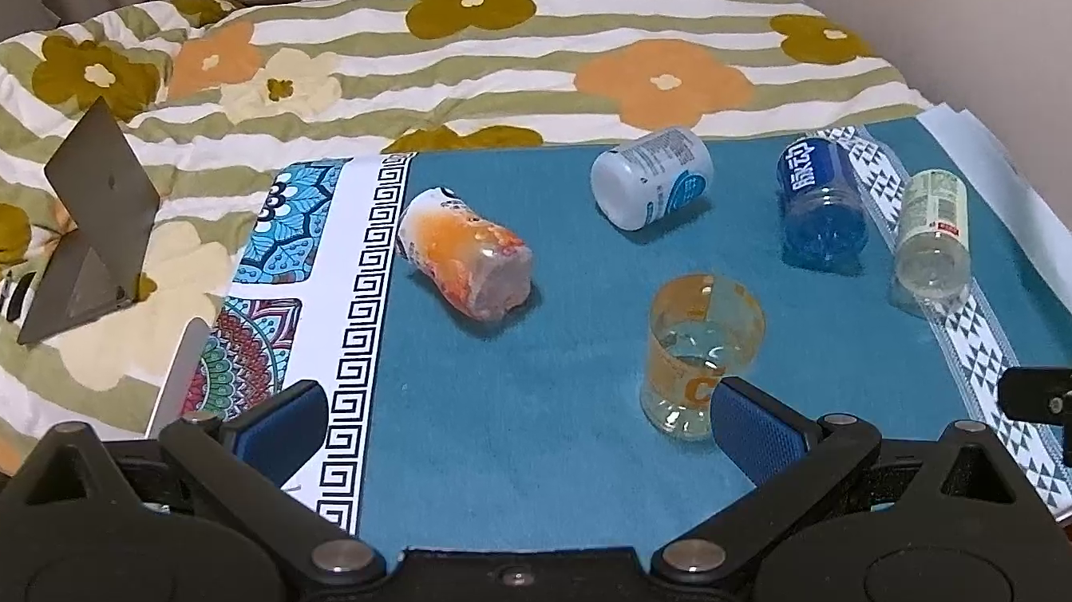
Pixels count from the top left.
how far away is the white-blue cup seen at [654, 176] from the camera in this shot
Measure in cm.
40.8 cm
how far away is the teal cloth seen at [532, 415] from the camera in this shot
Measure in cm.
34.4 cm
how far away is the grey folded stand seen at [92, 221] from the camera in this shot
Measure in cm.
60.4 cm
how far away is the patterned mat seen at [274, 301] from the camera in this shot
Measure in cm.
41.7 cm
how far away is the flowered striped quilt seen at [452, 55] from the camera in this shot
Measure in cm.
102.9 cm
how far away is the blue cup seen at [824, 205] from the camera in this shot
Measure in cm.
37.1 cm
